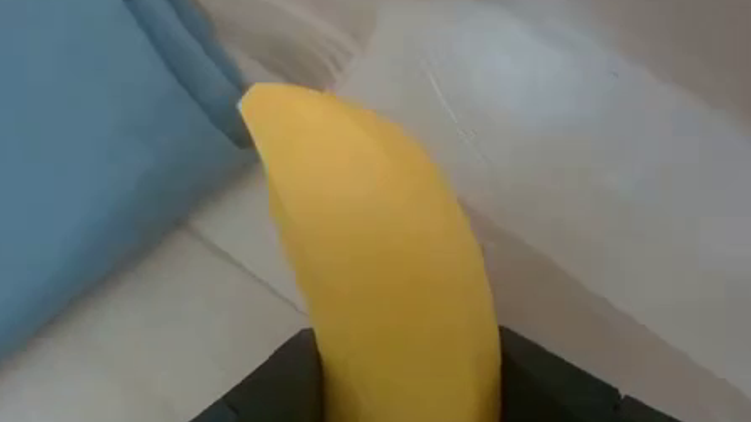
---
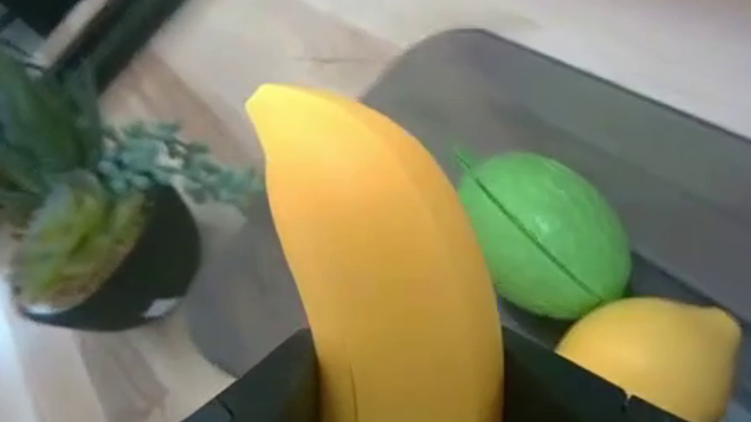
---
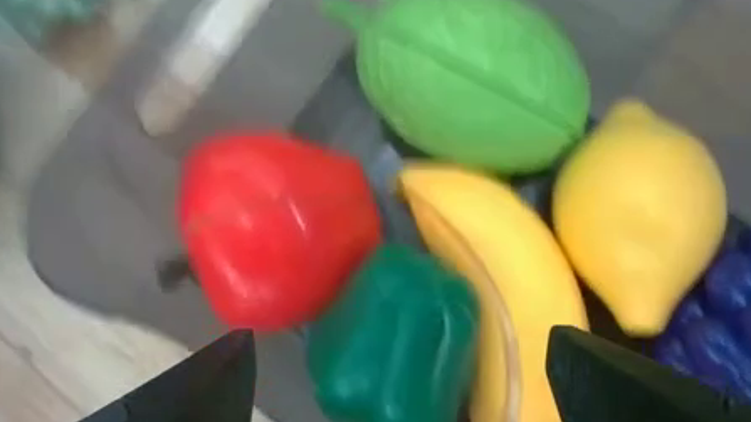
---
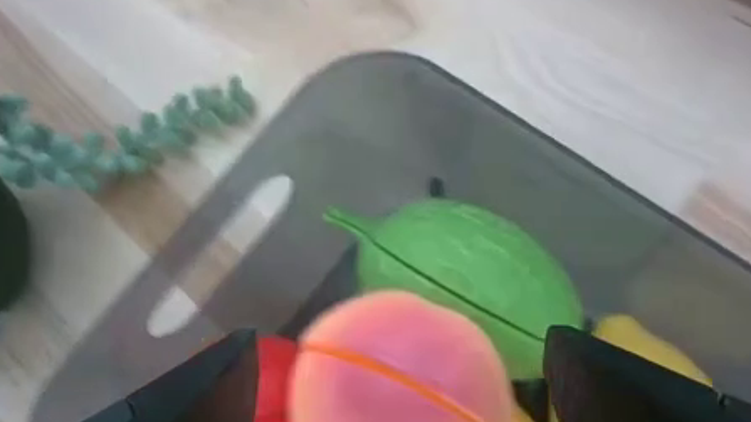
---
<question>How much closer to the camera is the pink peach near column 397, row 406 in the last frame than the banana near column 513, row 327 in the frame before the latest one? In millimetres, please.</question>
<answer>32 millimetres</answer>
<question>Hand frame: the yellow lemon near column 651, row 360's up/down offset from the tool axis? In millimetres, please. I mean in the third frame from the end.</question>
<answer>25 millimetres down</answer>
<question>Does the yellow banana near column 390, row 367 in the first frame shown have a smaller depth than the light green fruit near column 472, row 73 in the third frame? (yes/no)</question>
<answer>yes</answer>
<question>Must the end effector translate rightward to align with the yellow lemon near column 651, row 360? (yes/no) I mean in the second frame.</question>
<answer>yes</answer>
